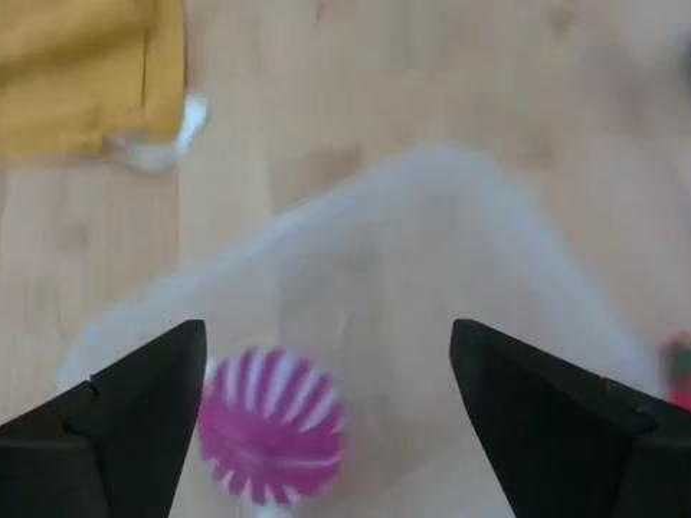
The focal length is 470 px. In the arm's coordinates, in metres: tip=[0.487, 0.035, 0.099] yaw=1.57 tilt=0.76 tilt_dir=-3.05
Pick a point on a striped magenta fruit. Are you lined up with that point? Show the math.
Striped magenta fruit: at (271, 423)
Going straight down, the gripper lands at: (335, 384)
Gap right in the picture ≈ -0.022 m
Gap up in the picture ≈ -0.013 m
Picture right, in the arm's axes = (cos(yaw), sin(yaw)) = (cos(1.57), sin(1.57)) = (0.001, 1.000)
Picture up, in the arm's axes = (-sin(yaw), cos(yaw)) = (-1.000, 0.001)
Move = gap right × picture right + gap up × picture up = -0.022 × (0.001, 1.000) + (-0.013) × (-1.000, 0.001) = (0.013, -0.022) m
Target = tip + move = (0.487, 0.035) + (0.013, -0.022) = (0.500, 0.013) m
Length of the move = √(0.013² + (-0.022)²) = 0.026 m
Lined up (within 0.02 m)? 0.026 ≥ 0.02, so no
